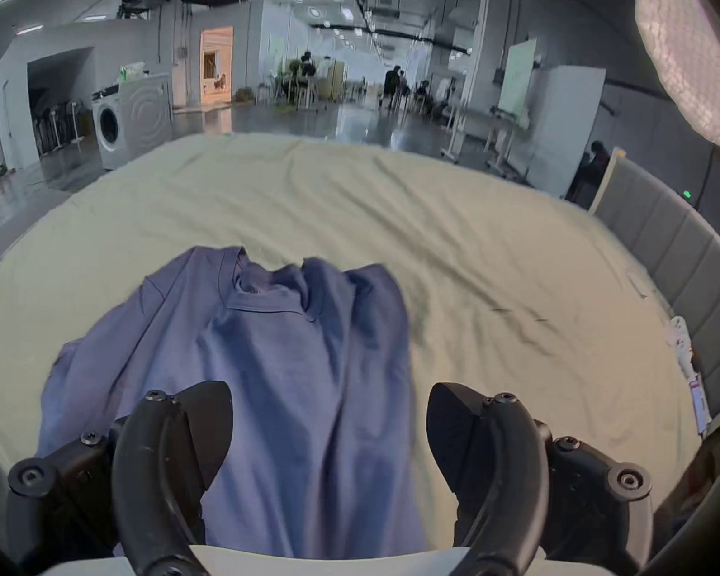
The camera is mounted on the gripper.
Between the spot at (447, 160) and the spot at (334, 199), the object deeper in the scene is the spot at (447, 160).
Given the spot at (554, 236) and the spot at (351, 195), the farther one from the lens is the spot at (554, 236).
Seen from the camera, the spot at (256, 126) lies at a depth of 3115 millimeters.
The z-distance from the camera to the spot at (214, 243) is 358 millimeters.
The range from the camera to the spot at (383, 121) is 4559 millimeters.
